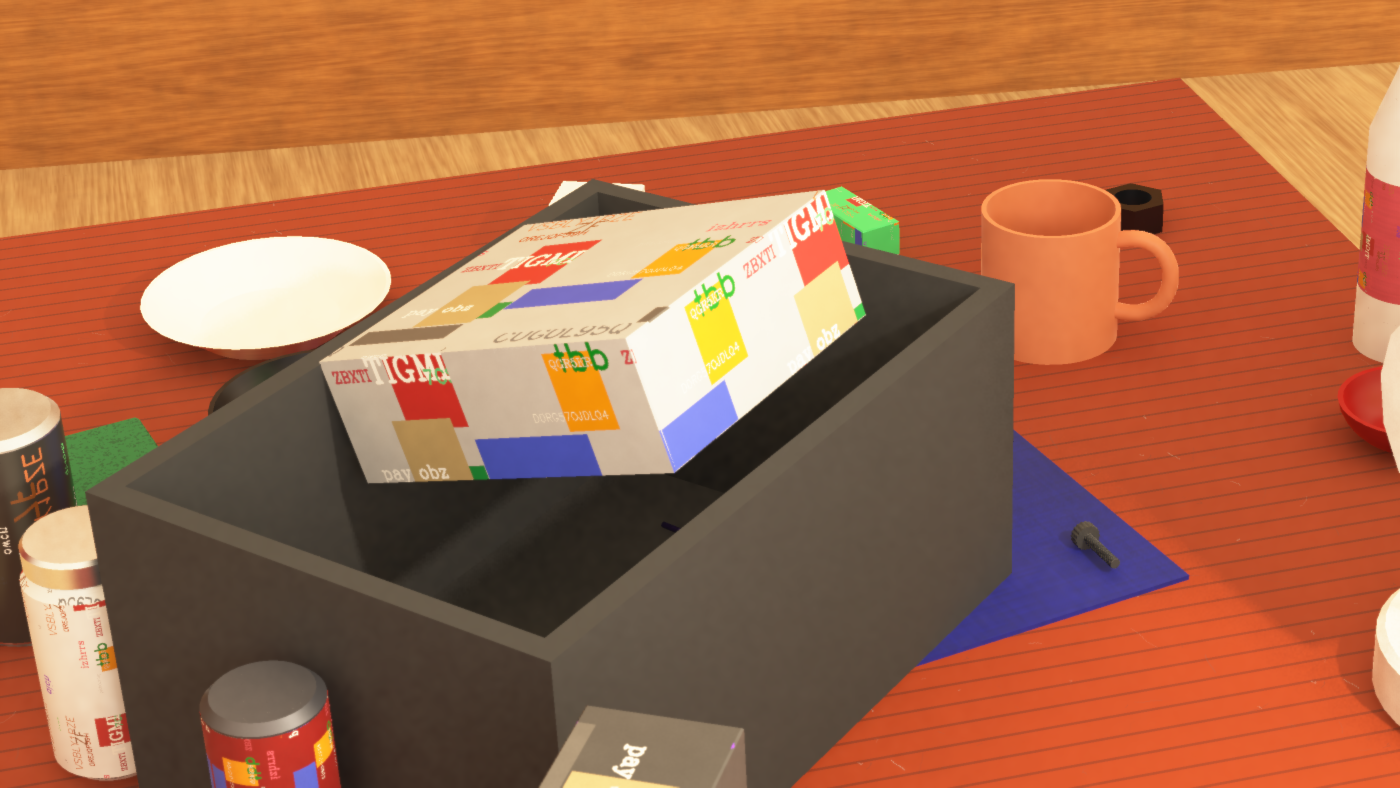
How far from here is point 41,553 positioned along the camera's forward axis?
124.2 cm

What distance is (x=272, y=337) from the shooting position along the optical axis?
1685mm

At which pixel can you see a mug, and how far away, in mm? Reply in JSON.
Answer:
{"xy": [1066, 267], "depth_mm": 1584}

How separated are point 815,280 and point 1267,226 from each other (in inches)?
23.40

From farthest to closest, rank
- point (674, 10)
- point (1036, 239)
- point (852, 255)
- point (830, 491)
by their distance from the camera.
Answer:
point (674, 10), point (1036, 239), point (852, 255), point (830, 491)

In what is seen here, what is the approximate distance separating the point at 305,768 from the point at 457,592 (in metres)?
0.31

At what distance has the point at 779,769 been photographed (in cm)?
124.6

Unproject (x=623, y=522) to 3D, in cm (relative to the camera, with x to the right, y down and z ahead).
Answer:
(-4.2, 7.0, 146.9)

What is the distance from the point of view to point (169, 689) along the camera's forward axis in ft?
4.01

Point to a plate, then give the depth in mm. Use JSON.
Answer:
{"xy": [266, 295], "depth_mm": 1737}

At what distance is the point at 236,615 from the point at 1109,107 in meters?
0.98

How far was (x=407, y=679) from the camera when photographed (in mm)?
1118

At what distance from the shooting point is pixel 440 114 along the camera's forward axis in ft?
12.68

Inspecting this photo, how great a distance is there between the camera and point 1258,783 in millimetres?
1251

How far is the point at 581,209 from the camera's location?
1.44 metres

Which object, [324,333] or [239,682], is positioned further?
[324,333]

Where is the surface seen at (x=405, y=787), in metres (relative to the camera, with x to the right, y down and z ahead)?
(-0.126, 0.168, 1.151)

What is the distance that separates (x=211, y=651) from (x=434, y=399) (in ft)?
0.52
